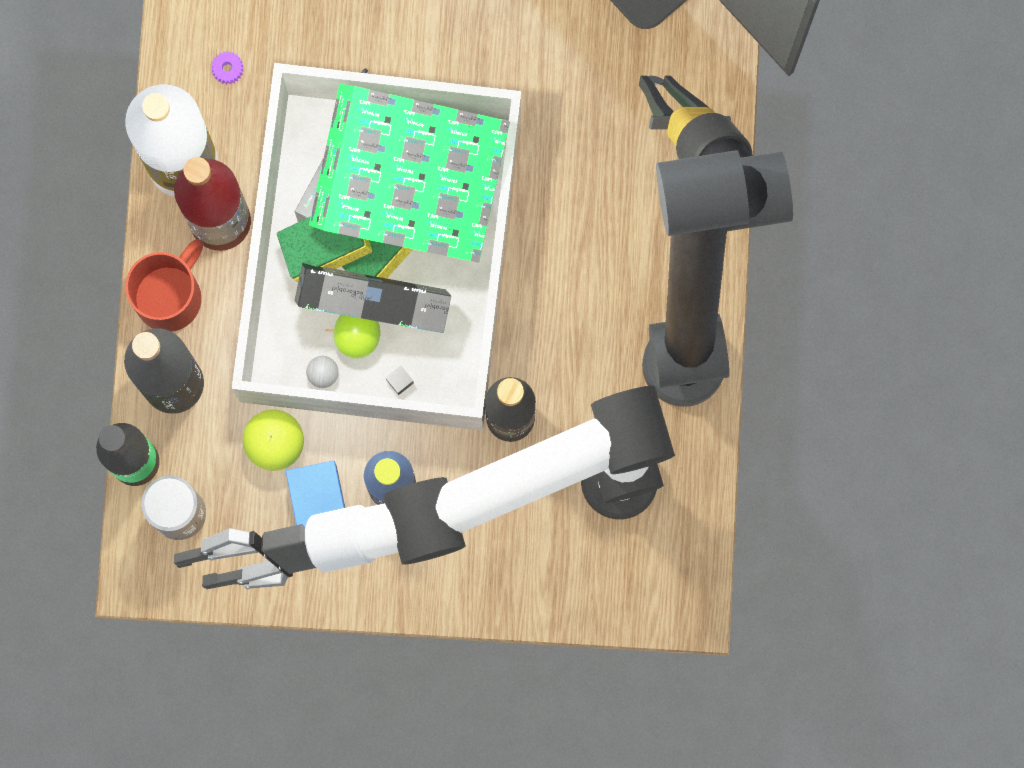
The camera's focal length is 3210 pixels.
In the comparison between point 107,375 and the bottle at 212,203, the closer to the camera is the bottle at 212,203.
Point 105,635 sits 4.65 m from the camera.
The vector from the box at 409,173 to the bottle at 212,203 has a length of 0.24 m.
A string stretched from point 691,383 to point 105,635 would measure 1.17 m.
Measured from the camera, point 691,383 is 3.89 m away.
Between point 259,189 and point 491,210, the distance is 0.30 m.
